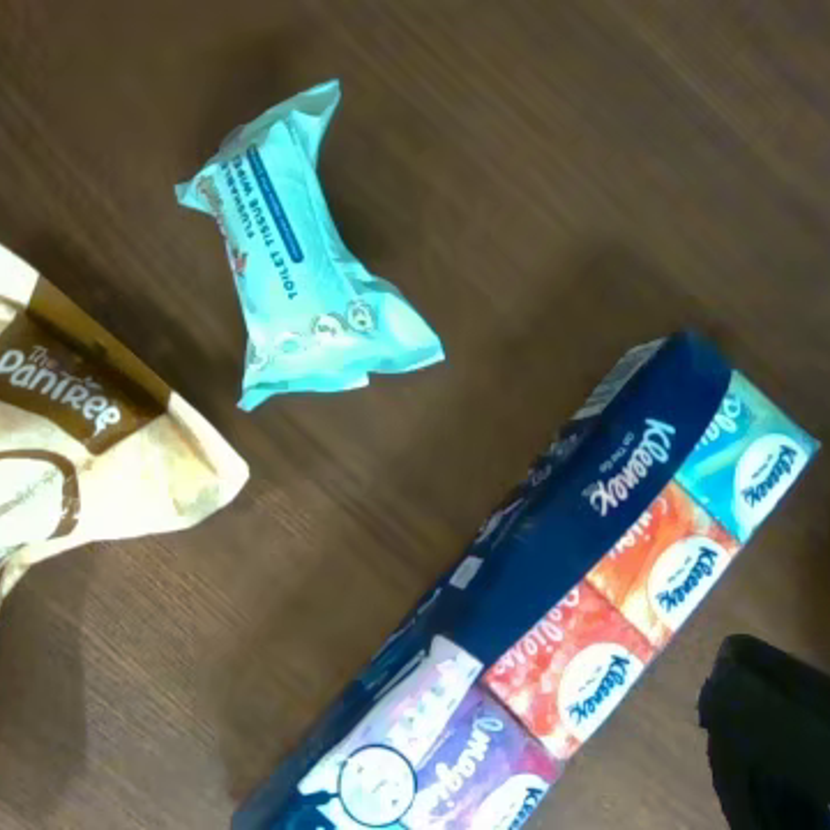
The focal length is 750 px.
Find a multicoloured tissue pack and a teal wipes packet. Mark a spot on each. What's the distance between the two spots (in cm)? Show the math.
Multicoloured tissue pack: at (506, 669), depth ≈ 26.7 cm
Teal wipes packet: at (335, 330), depth ≈ 28.4 cm
Gap in the image plane ≈ 13.7 cm
Depth gap = 28.4 - 26.7 = 1.7 cm
Straight-line distance = √(gap in the image plane² + depth gap²) = √(13.7² + 1.7²) = 13.8 cm
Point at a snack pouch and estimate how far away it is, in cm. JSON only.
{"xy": [74, 459], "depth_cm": 27.1}
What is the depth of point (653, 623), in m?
0.280
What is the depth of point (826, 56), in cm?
38.3
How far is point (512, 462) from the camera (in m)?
0.338
